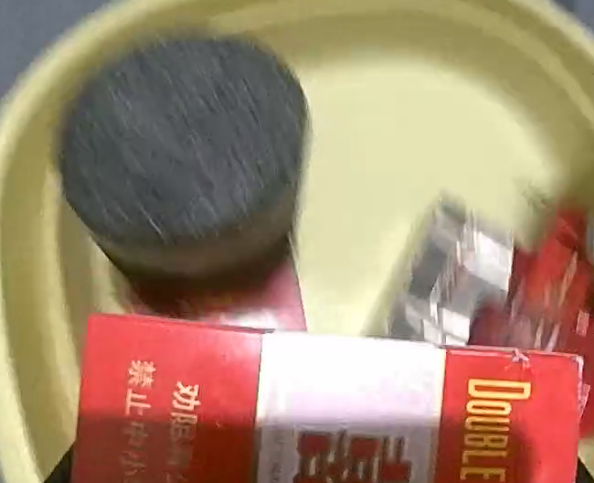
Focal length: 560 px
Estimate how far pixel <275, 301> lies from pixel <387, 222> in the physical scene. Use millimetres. 57 millimetres
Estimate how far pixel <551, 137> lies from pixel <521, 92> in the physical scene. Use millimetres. 23 millimetres
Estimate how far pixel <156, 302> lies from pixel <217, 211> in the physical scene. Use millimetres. 51 millimetres
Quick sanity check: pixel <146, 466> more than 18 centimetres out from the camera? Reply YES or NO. NO
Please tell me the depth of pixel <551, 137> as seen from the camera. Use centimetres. 22 centimetres
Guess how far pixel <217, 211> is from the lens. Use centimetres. 14 centimetres
